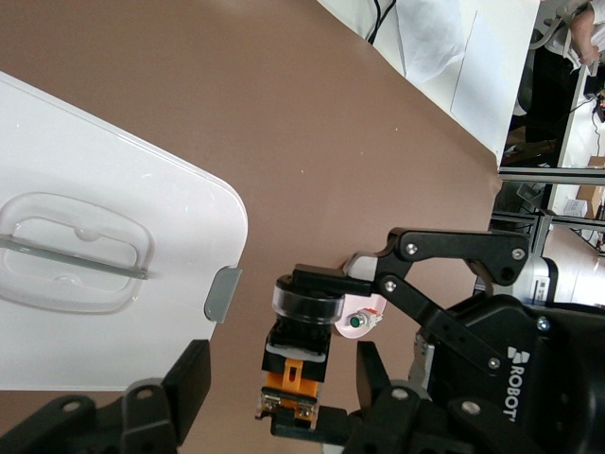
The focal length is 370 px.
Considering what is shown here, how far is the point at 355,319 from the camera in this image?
0.798m

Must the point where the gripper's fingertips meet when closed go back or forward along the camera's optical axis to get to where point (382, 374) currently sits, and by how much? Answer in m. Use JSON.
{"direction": "back", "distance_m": 0.036}

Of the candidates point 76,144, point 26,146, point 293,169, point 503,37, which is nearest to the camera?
point 26,146

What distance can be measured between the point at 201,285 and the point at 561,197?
1859 millimetres

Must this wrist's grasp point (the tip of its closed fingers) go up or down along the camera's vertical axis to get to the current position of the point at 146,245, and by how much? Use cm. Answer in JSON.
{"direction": "up", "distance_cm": 4.8}

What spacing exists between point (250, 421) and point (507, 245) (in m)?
0.626

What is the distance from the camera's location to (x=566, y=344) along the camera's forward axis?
183 mm

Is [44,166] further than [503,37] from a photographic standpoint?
No

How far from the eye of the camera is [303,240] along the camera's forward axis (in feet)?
2.261

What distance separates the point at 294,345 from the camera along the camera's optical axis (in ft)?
0.530

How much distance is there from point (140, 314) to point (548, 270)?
0.346 metres

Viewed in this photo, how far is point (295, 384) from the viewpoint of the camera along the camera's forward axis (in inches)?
6.24

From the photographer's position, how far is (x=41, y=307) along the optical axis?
30.8 centimetres

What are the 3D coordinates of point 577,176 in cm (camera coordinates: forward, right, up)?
(101.5, 75.9, 15.3)

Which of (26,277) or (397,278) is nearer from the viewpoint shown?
(397,278)

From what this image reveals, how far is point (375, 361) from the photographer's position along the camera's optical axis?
13.6 centimetres

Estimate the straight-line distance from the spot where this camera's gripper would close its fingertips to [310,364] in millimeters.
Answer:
13

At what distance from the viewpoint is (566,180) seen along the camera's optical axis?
1.046 meters

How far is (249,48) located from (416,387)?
21.47 inches

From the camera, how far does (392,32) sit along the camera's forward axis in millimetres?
768

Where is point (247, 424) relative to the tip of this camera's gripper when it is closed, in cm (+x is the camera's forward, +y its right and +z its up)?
(50.2, -9.6, -29.1)

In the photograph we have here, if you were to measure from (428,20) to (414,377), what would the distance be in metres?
0.884

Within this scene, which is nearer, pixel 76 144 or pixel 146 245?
pixel 76 144

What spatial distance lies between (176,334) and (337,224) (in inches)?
16.75

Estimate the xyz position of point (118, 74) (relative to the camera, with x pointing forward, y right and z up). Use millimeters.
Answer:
(448, -230, 193)

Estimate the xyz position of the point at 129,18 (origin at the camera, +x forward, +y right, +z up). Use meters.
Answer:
(0.446, -0.216, 0.261)

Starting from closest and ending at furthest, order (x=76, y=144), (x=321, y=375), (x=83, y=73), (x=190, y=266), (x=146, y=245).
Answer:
(x=321, y=375) < (x=76, y=144) < (x=146, y=245) < (x=190, y=266) < (x=83, y=73)
